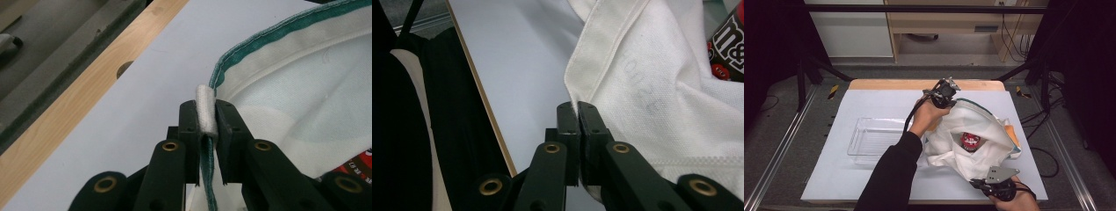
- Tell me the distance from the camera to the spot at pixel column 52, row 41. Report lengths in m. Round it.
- 1.4m
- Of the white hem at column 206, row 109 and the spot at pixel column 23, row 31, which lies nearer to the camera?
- the white hem at column 206, row 109
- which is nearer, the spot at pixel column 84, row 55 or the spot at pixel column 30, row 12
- the spot at pixel column 84, row 55
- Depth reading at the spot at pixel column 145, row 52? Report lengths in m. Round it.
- 0.3m
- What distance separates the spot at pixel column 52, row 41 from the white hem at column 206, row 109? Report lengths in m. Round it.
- 1.6m
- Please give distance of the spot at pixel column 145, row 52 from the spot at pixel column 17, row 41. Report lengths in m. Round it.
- 1.6m
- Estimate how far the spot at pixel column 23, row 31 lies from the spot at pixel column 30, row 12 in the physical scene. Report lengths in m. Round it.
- 0.2m
